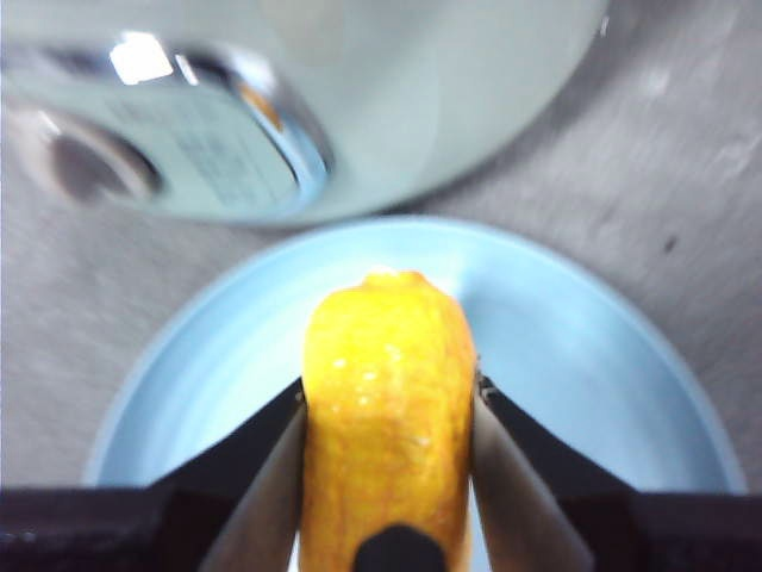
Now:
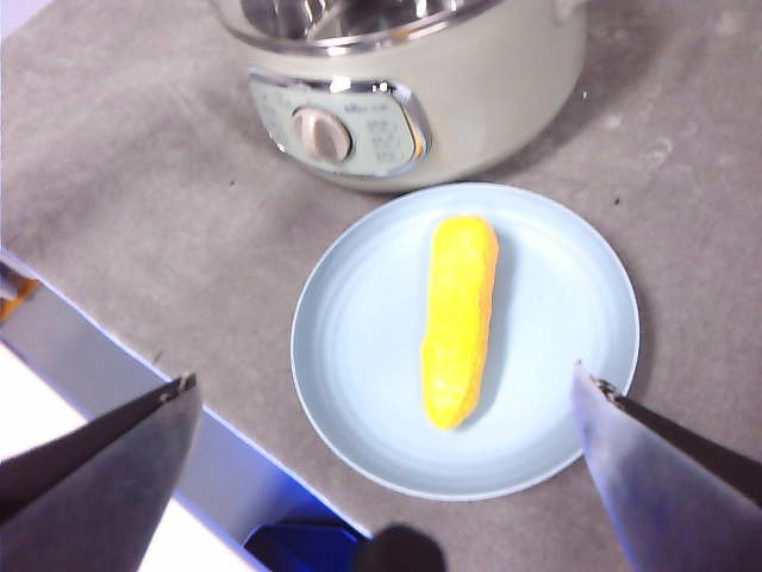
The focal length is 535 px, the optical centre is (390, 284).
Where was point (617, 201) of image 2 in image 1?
[670, 246]
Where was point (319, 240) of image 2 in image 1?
[150, 305]
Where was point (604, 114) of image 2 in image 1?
[638, 68]
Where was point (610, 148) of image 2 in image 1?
[652, 136]
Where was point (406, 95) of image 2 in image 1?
[261, 85]
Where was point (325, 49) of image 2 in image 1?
out of view
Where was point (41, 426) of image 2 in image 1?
out of view
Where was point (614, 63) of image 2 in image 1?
out of view
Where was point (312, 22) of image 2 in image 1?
out of view
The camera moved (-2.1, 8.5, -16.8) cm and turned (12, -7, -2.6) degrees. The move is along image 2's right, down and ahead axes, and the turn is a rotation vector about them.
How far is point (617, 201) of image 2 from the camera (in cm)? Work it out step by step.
Match in image 1: (670, 246)
Lens distortion: small
Corrected for the turn = (670, 246) rotated by (-12, 7, 2.6) degrees = (762, 376)
Shift in y = 376 - 201 = 175 px
Pixels from centre = 376 - 284 = 92 px
Depth = (focal length * move down - pixels from centre * move ahead) / shift = (535 * 8.5 - 92 * (-16.8)) / 175 = (4547.5 - (-1545.6)) / 175 = 6093.1 / 175 = 34.8 cm
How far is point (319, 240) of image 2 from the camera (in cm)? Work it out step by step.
Match in image 1: (150, 305)
Lens distortion: small
Corrected for the turn = (150, 305) rotated by (-12, 7, 2.6) degrees = (216, 407)
Shift in y = 407 - 240 = 167 px
Pixels from centre = 407 - 284 = 123 px
Depth = (focal length * move down - pixels from centre * move ahead) / shift = (535 * 8.5 - 123 * (-16.8)) / 167 = (4547.5 - (-2066.4)) / 167 = 6613.9 / 167 = 39.6 cm
